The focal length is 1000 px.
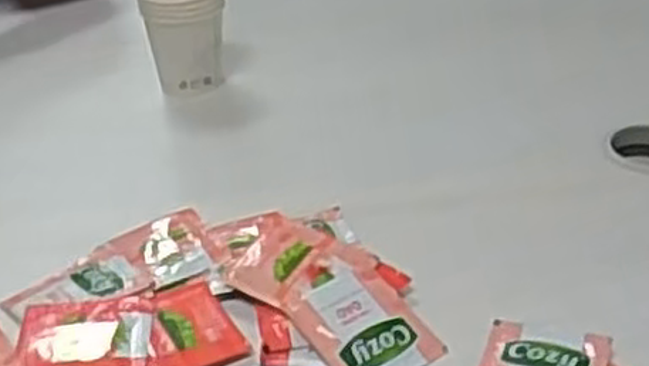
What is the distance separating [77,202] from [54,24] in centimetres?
24.7

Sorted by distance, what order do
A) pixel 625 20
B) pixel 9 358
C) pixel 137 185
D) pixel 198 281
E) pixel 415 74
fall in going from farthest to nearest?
pixel 625 20 → pixel 415 74 → pixel 137 185 → pixel 198 281 → pixel 9 358

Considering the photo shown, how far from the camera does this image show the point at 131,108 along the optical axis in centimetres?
81.1

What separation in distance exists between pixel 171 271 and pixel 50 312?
3.03 inches

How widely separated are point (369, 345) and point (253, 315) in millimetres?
72

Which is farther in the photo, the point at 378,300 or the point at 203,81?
the point at 203,81

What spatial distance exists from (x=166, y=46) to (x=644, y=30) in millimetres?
506

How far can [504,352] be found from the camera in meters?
0.551

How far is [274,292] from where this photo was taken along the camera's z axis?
23.13 inches

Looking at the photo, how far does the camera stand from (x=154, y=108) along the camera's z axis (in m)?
0.811

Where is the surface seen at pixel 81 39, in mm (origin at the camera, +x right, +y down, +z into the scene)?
(-216, -128, 892)

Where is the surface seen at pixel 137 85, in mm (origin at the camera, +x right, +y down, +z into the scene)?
(-155, -80, 828)

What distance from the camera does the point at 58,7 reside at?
96.1 cm

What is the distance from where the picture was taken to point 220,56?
0.824 metres

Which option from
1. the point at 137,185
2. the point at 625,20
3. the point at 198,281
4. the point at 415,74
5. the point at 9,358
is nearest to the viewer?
the point at 9,358

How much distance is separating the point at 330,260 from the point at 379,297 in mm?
39

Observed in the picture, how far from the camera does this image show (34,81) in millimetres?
841

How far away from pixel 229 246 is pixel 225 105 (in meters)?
0.208

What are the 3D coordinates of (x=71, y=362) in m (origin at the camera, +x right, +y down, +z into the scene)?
(-0.137, 0.098, 0.544)

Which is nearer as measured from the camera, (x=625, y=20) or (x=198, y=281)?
(x=198, y=281)

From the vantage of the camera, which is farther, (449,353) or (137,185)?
(137,185)

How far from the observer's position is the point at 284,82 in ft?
2.708

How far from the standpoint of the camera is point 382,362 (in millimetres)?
555
